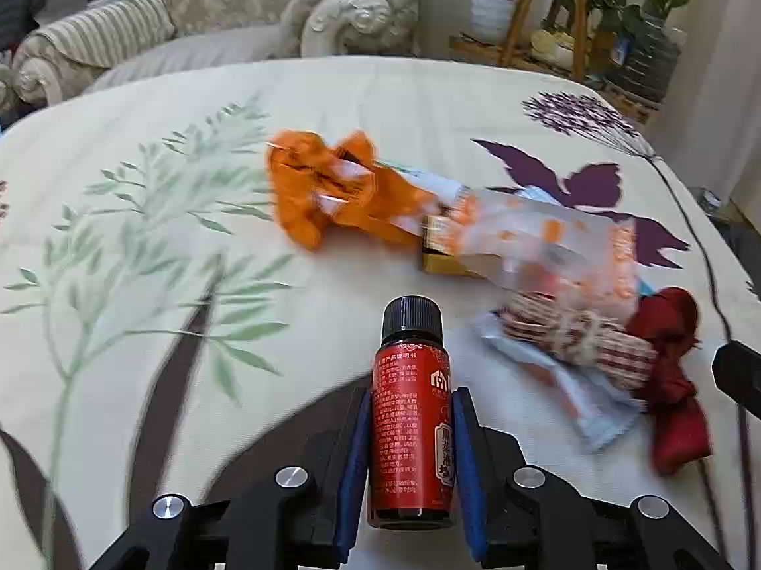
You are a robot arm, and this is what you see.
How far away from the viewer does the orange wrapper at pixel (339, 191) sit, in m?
Roughly 0.159 meters
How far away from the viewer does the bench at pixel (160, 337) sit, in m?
Roughly 0.142 meters
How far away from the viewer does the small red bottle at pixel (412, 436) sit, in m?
Roughly 0.099 meters
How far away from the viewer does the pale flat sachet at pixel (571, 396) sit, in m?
Roughly 0.127 meters
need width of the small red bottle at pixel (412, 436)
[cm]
Roughly 2.2 centimeters
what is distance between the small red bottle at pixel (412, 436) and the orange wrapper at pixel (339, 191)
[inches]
Roughly 4.0 inches
